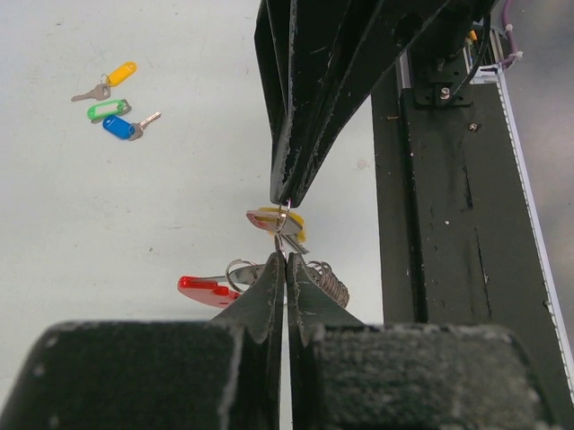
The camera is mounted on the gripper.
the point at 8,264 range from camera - 39.0 cm
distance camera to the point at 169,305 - 36.0 cm
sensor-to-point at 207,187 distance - 41.2 cm
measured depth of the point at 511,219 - 37.1 cm
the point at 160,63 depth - 49.6 cm
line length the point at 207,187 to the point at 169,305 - 13.9 cm
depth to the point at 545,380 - 30.9 cm
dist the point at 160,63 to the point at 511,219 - 48.9 cm
